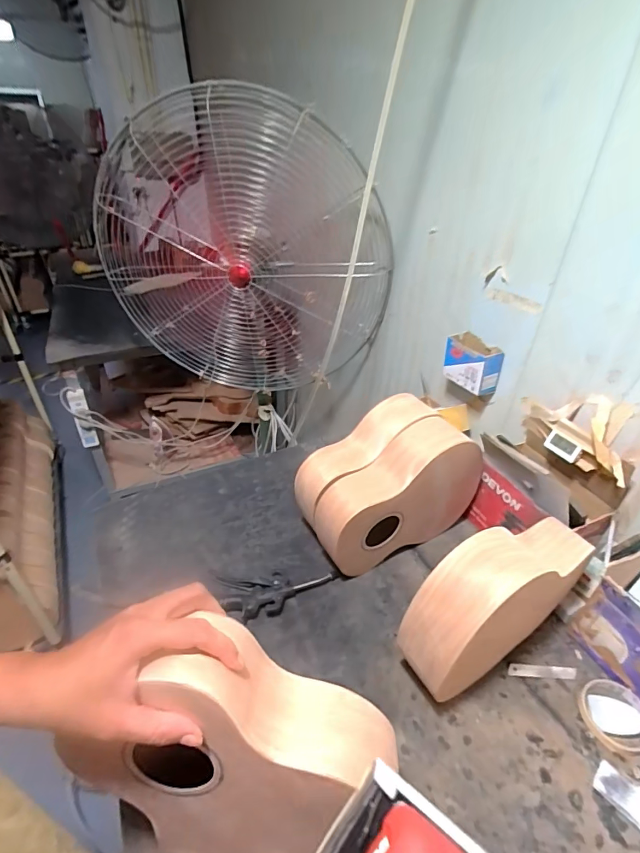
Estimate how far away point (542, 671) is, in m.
0.62
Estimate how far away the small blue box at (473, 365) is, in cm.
86.2
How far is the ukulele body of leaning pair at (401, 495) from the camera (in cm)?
71.6
